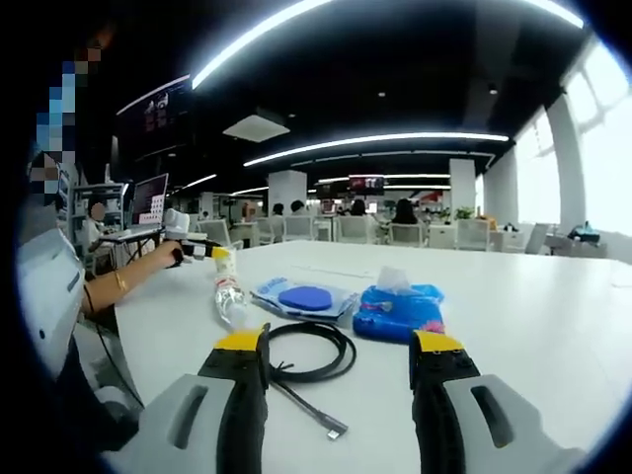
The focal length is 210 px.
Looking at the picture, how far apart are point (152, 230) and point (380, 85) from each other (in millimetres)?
3179

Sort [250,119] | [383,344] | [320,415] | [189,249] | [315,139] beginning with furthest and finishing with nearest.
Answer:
[315,139]
[250,119]
[189,249]
[383,344]
[320,415]

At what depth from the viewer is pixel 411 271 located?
66.6cm

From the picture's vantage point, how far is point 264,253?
1.01 m

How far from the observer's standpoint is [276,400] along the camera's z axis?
0.528ft

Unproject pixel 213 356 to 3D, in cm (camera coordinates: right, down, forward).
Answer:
(-5.4, 5.4, 7.4)

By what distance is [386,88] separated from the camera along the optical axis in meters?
2.44

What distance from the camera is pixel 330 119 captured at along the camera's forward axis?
353.4 centimetres

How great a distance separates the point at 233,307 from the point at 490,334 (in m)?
0.41

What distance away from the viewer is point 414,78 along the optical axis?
207.5 centimetres

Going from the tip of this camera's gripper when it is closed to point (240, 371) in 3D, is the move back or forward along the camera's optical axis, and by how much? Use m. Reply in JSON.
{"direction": "back", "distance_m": 0.061}

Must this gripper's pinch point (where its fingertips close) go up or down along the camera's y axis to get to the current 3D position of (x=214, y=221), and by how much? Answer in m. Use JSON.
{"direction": "up", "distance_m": 0.282}

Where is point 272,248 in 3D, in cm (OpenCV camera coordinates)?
(-34.6, 4.8, 118.7)

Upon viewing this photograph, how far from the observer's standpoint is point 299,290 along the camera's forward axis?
1.413 feet

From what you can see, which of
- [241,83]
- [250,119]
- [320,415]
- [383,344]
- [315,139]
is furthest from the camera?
[315,139]

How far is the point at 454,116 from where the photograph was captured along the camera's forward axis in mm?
2768

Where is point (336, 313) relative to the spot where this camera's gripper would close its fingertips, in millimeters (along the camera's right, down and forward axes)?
(-3, 68, 210)

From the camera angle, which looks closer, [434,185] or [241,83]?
[241,83]

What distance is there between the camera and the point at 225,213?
5.04 meters

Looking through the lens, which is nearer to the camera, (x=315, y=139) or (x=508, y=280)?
(x=508, y=280)

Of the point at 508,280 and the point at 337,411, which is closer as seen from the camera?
the point at 337,411

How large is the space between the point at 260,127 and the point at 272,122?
1.030 feet

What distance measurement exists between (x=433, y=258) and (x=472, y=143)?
455.5 cm

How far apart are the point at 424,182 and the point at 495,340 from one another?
5446 mm

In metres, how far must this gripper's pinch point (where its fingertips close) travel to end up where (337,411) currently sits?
0.11

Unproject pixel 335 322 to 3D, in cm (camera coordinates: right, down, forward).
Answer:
(0.6, 13.8, 33.2)

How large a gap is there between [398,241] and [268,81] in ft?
9.77
